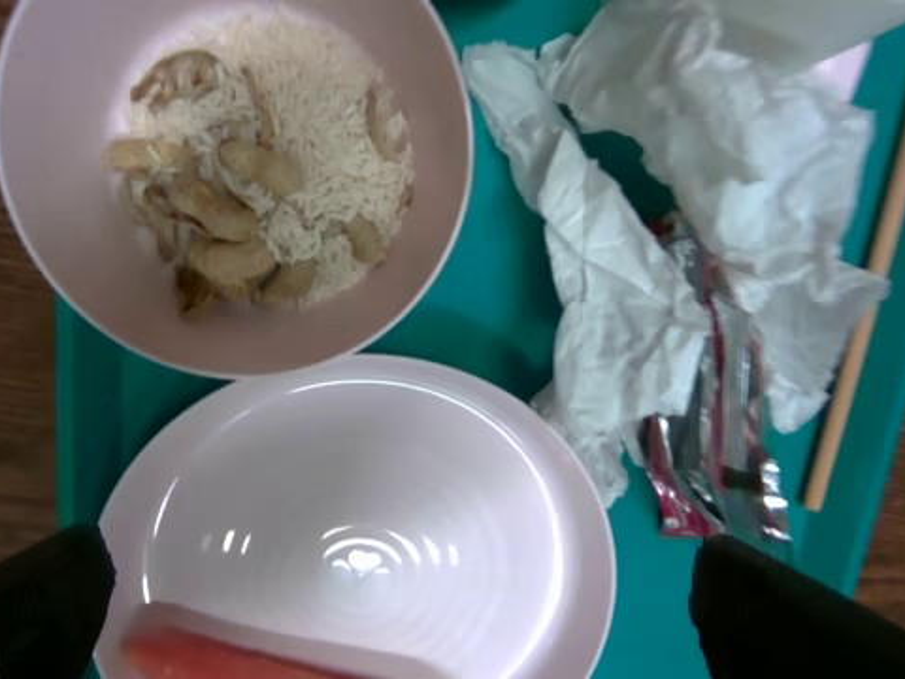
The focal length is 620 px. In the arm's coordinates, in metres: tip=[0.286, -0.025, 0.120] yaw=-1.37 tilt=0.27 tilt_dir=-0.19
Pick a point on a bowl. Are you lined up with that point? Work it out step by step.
Bowl: at (82, 48)
Spot straight below the gripper: (364, 371)
Offset right in the picture ~ -0.074 m
Offset up in the picture ~ 0.094 m
Picture right, in the arm's axes = (cos(yaw), sin(yaw)) = (cos(-1.37), sin(-1.37)) = (0.199, -0.980)
Picture up, in the arm's axes = (-sin(yaw), cos(yaw)) = (0.980, 0.199)
Move = offset right * picture right + offset up * picture up = -0.074 * (0.199, -0.980) + 0.094 * (0.980, 0.199) = (0.077, 0.091) m
New position = tip + move = (0.286, -0.025) + (0.077, 0.091) = (0.363, 0.066) m
Length of the move = sqrt(0.077**2 + 0.091**2) = 0.119 m
Lined up (within 0.02 m)? 0.119 >= 0.02, so no
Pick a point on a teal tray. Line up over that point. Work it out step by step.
Teal tray: at (479, 329)
Spot straight below the gripper: (364, 371)
Offset right in the picture ~ 0.041 m
Offset up in the picture ~ 0.013 m
Picture right, in the arm's axes = (cos(yaw), sin(yaw)) = (cos(-1.37), sin(-1.37)) = (0.199, -0.980)
Picture up, in the arm's axes = (-sin(yaw), cos(yaw)) = (0.980, 0.199)
Move = offset right * picture right + offset up * picture up = 0.041 * (0.199, -0.980) + 0.013 * (0.980, 0.199) = (0.021, -0.038) m
New position = tip + move = (0.286, -0.025) + (0.021, -0.038) = (0.307, -0.063) m
Length of the move = sqrt(0.021**2 + (-0.038)**2) = 0.043 m
Lined up before the move (within 0.02 m)? 0.043 >= 0.02, so no
